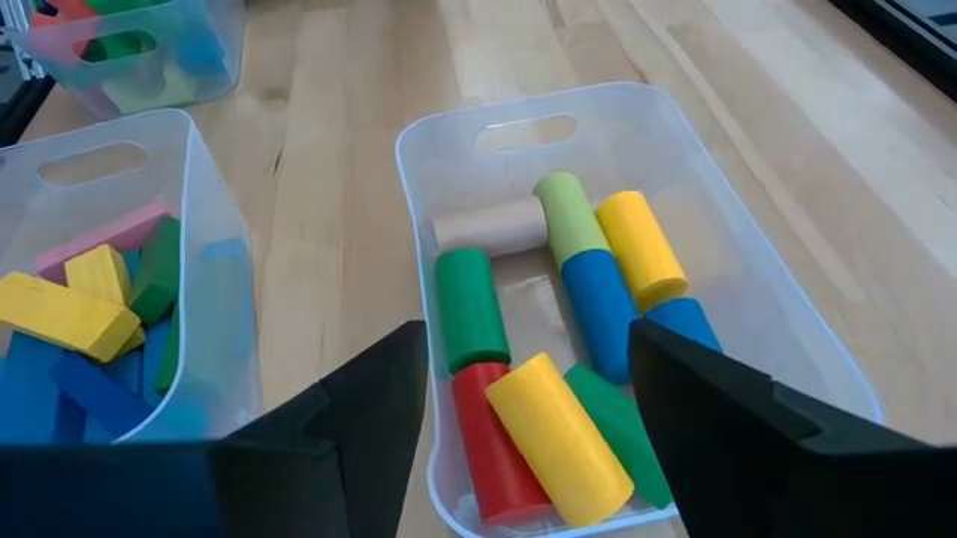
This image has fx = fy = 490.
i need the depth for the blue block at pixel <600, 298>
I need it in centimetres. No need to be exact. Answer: About 23 cm.
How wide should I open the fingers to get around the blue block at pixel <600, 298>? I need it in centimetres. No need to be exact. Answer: Roughly 3 cm.
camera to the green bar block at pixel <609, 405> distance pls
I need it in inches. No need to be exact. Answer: Depth: 8 in.
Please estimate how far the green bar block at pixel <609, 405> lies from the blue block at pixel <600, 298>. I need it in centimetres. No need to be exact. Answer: The distance is about 5 cm.
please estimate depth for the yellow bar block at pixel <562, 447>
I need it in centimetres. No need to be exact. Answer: 18 cm, roughly.
